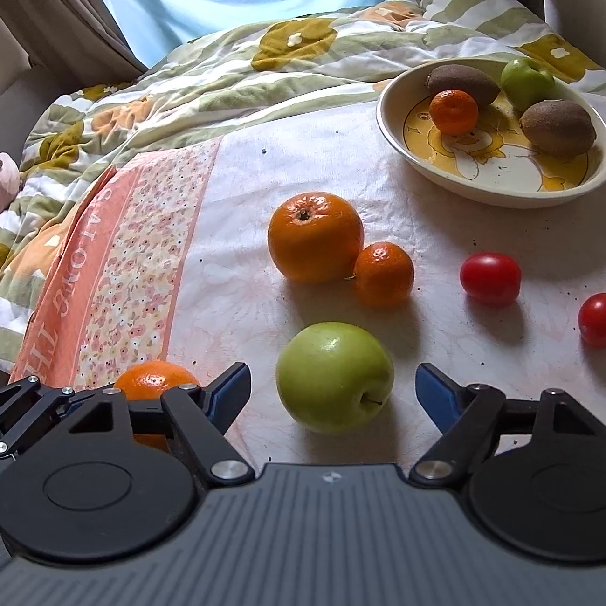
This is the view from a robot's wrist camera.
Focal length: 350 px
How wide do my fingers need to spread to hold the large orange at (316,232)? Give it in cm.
5.7

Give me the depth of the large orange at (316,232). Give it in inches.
7.6

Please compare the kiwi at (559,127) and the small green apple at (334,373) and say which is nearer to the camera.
small green apple

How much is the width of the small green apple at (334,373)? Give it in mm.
53

